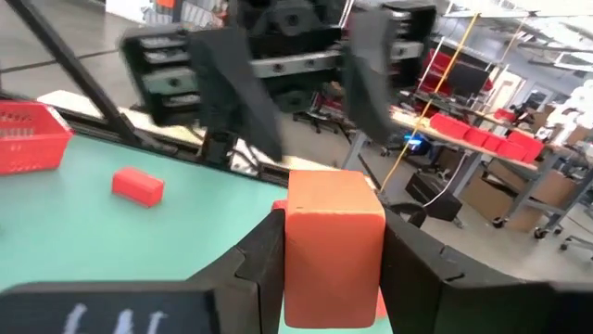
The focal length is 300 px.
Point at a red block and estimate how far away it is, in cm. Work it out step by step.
Location: (136, 186)
Endpoints: (114, 176), (162, 196)
Size in the image = √((162 − 114)² + (196 − 176)²) = 52 px
Actual size ≈ 6.5 cm
Depth = focal length × actual size ÷ size in the image = 300 × 6.5 ÷ 52 = 37.5 cm
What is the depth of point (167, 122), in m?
0.187
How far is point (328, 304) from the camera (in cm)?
9.7
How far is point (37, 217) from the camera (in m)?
0.327
